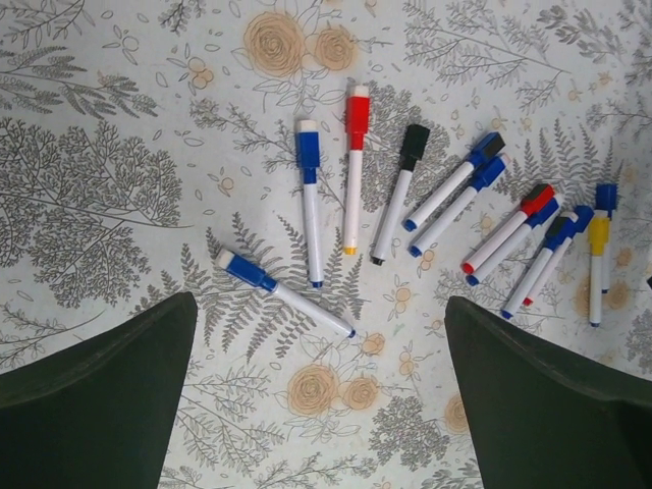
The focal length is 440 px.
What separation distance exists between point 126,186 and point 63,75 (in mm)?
66

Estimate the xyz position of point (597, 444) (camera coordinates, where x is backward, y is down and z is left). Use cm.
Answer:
(-6.6, 3.1, -4.2)

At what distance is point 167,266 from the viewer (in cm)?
27.1

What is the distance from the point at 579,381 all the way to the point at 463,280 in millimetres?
290

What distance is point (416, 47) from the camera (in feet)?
1.03

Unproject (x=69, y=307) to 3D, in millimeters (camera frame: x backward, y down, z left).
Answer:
(-253, 36, 149)

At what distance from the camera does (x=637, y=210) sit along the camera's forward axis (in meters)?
0.43

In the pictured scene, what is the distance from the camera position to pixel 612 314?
0.44 metres

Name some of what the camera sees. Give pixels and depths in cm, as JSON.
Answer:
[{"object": "blue-capped pen", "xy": [287, 295], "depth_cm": 29.3}, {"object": "caps", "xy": [308, 151], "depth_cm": 28.3}]

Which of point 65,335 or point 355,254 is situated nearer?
point 65,335

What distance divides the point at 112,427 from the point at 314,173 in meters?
0.22

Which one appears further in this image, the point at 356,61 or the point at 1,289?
the point at 356,61

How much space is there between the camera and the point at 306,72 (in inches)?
11.32

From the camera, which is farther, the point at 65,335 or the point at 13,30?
the point at 65,335

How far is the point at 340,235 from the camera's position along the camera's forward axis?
12.29 inches

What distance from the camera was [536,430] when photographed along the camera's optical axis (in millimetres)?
85

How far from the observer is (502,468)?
10.1 centimetres

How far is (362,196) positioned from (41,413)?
0.864 feet
